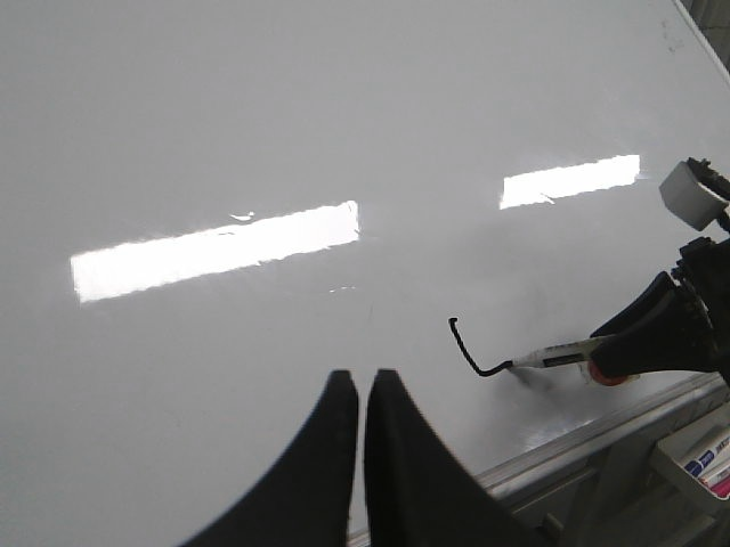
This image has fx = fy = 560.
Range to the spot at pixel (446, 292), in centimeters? 43.6 centimeters
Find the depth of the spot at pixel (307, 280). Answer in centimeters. 38.8 centimeters
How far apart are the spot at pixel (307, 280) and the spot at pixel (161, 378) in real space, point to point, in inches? 4.5 inches
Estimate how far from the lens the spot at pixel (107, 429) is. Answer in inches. 11.9 inches
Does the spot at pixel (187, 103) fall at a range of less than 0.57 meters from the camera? yes
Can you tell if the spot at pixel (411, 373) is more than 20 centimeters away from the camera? yes
